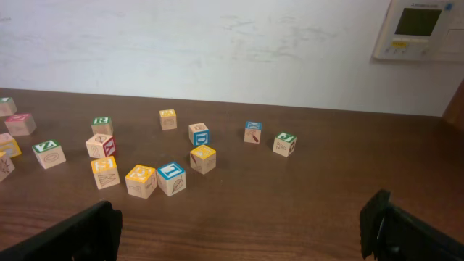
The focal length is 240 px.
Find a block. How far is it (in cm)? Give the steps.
Pixel: (141, 177)
Opposite edges: (125, 178), (157, 185)
Apparent size = √((157 − 125)² + (185 − 178)²) = 33 px
Real size ≈ 4.5 cm
Distance from the camera = focal length × real size / apparent size = 240 × 4.5 / 33 = 32.7 cm
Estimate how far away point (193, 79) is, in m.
0.62
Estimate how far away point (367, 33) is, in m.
0.55
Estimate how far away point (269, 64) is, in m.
0.60
